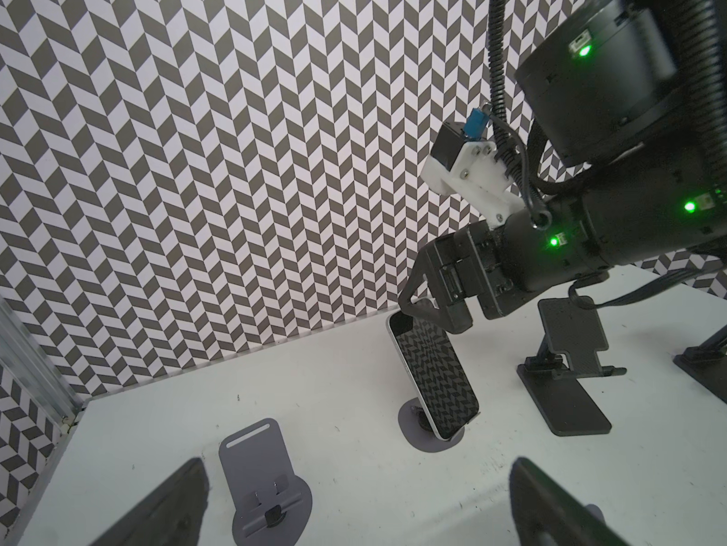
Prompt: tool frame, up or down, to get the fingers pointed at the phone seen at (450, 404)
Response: down

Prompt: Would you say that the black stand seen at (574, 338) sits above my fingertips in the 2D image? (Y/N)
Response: Y.

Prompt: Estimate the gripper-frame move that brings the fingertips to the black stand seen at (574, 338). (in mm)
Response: 274 right, 123 down, 243 forward

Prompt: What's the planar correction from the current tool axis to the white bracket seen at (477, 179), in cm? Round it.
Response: 10 right, 6 up

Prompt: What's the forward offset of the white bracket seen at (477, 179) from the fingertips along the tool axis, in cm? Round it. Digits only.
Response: 18

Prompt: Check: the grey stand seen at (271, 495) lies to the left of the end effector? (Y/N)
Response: Y.

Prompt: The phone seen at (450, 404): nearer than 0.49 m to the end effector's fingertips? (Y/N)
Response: Y.

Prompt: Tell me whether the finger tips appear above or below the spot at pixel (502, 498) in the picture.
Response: Above.

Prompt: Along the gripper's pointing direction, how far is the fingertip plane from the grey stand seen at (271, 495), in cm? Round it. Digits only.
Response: 13

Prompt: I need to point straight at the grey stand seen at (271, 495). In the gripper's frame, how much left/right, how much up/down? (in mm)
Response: 76 left, 227 down

